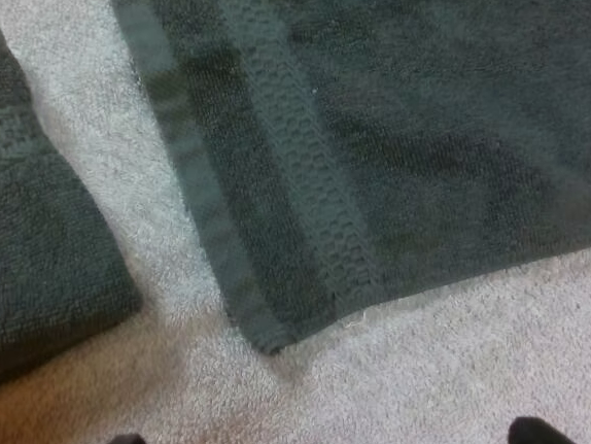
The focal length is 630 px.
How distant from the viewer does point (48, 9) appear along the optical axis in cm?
29.0

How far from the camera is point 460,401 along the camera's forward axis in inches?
11.34

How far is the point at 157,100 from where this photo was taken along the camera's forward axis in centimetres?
28.6

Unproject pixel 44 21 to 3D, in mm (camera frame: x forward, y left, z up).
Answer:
(289, 114, 91)

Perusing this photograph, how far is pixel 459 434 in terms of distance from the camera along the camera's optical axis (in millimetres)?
284

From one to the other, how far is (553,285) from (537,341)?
0.095 ft

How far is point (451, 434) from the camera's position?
28.3cm

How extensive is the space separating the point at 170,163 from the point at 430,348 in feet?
0.482

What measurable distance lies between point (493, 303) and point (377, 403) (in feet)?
0.249

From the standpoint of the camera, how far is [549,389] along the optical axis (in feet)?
0.984

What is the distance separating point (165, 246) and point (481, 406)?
0.530ft

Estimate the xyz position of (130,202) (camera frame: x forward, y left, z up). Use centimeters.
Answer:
(27.8, 7.3, 0.9)

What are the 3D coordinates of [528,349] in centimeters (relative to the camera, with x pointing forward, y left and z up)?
(30.2, -11.2, -6.1)

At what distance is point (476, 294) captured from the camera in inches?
11.84

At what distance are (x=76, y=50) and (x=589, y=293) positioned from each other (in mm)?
273

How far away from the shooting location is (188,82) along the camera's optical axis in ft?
0.938

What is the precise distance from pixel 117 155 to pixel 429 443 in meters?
0.189

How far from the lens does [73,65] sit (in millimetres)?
287
